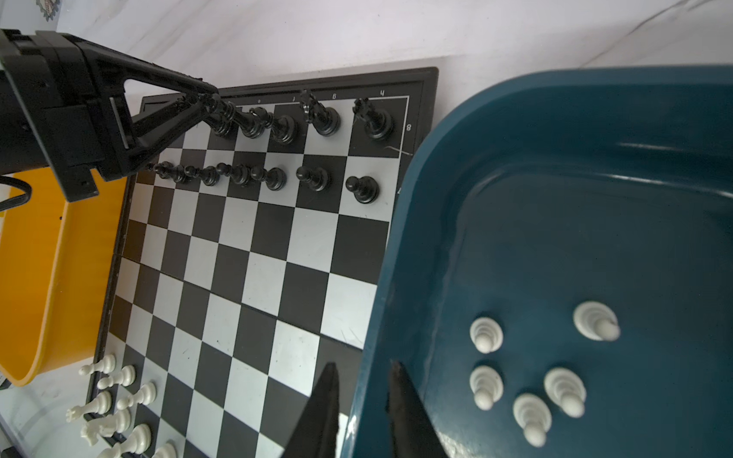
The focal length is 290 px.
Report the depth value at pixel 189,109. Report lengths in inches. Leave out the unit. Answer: 7.8
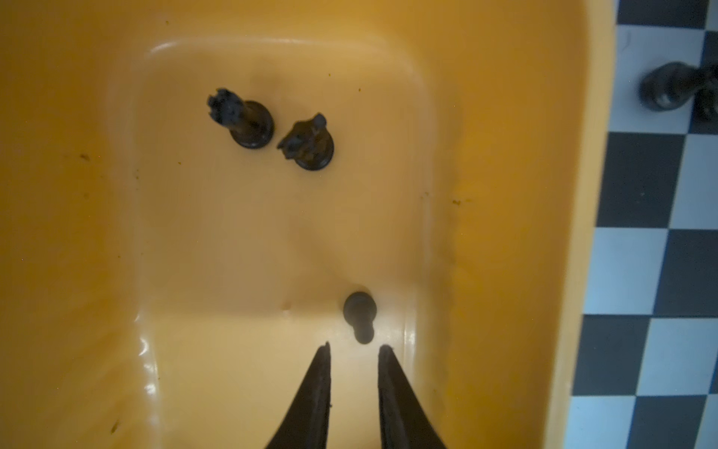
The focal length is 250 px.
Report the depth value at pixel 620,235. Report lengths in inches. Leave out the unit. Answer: 4.1
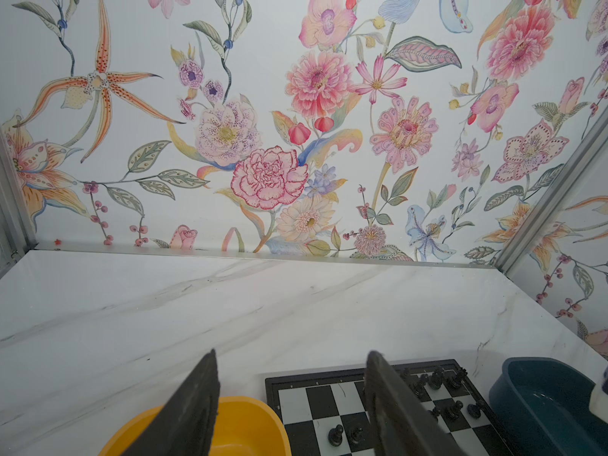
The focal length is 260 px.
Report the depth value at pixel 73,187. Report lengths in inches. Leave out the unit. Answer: 17.4
